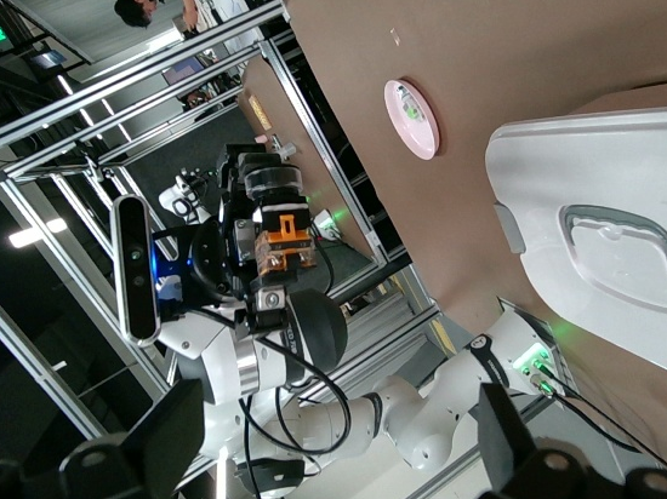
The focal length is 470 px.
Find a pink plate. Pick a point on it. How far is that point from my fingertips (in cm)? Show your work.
Where the fingertips would meet: pixel (345, 393), depth ≈ 16.4 cm
Pink plate: pixel (410, 112), depth ≈ 96.2 cm
Forward = object depth - fingertip depth = 96.2 - 16.4 = 79.8 cm
Right of the fingertips ≈ 8.0 cm
Down from the fingertips ≈ -28.6 cm
Distance = √(forward² + right² + down²) = √(79.8² + 8.0² + (-28.6)²) = 85.1 cm
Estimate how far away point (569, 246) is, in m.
0.447
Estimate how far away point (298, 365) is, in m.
0.428
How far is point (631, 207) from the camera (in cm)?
34.9
